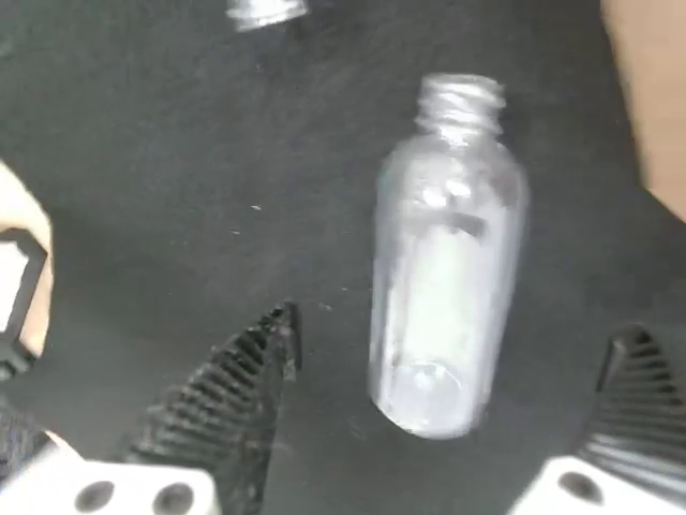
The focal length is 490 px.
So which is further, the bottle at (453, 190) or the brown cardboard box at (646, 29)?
The bottle
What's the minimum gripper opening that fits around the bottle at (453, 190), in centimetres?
5.1 centimetres
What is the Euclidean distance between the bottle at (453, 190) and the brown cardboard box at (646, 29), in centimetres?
6.9 centimetres
